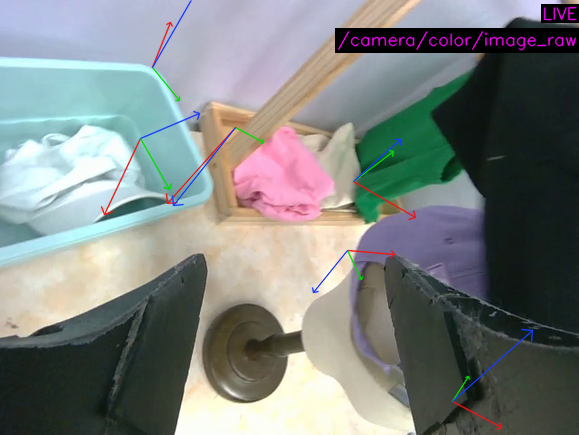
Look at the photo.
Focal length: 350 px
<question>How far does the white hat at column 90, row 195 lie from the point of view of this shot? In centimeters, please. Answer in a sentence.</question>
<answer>Looking through the camera, the white hat at column 90, row 195 is about 45 cm away.</answer>
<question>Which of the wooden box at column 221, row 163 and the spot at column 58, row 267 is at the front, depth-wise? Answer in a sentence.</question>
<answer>When the wooden box at column 221, row 163 and the spot at column 58, row 267 are compared by distance to the camera, the closer is the spot at column 58, row 267.</answer>
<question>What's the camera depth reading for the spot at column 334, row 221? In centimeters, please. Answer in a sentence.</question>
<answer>The picture puts the spot at column 334, row 221 at a depth of 81 cm.</answer>
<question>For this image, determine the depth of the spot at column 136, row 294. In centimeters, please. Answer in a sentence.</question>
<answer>The depth of the spot at column 136, row 294 is 10 cm.</answer>
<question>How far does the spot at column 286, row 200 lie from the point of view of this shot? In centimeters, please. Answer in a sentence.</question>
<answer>The depth of the spot at column 286, row 200 is 67 cm.</answer>
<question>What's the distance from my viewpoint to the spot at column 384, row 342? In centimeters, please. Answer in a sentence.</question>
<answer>Looking through the camera, the spot at column 384, row 342 is about 29 cm away.</answer>
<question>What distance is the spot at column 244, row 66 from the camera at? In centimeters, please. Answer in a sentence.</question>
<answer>In camera coordinates, the spot at column 244, row 66 has a depth of 63 cm.</answer>
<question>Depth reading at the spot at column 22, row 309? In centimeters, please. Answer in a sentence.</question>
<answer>Looking through the camera, the spot at column 22, row 309 is about 43 cm away.</answer>
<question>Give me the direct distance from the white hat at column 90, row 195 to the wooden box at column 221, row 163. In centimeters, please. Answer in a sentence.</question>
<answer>The distance of the white hat at column 90, row 195 from the wooden box at column 221, row 163 is about 24 cm.</answer>
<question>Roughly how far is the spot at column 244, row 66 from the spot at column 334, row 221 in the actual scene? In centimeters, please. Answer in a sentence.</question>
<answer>The spot at column 244, row 66 and the spot at column 334, row 221 are 38 cm apart.</answer>
